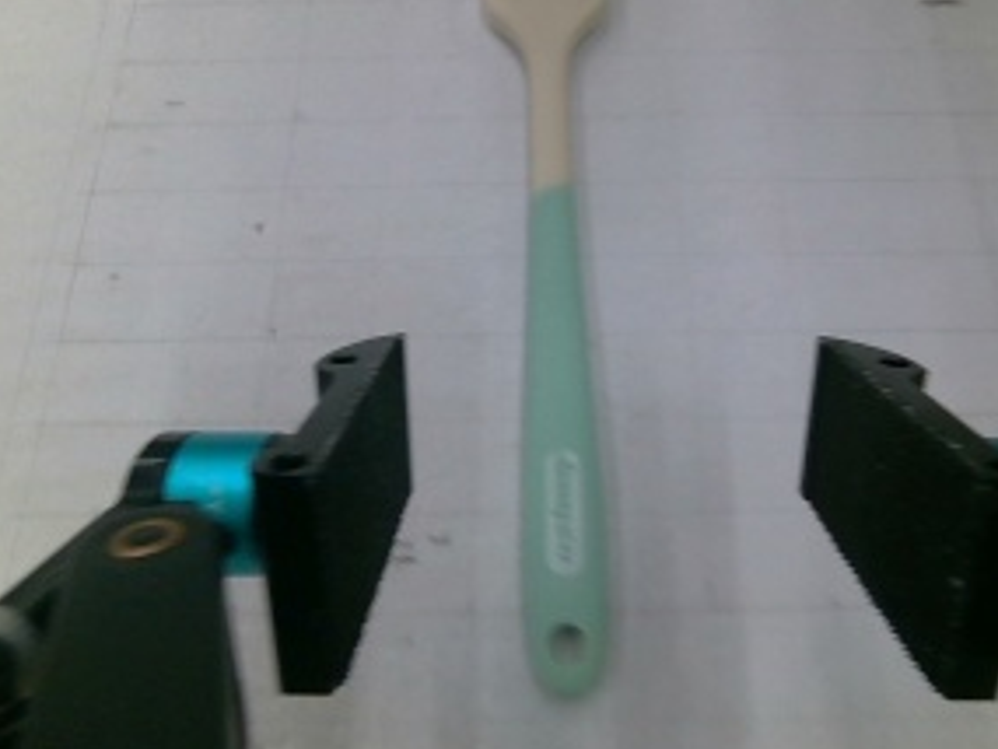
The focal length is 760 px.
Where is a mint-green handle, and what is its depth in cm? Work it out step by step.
Location: (565, 519)
Opposite edges: (565, 187), (565, 694)
Apparent span = 694 - 187 = 507 px
True span ≈ 11.0 cm
Depth = focal length × true span / apparent span = 760 × 11.0 / 507 = 16.5 cm
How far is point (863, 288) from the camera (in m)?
0.174
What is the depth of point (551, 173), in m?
0.182
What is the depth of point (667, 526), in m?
0.156
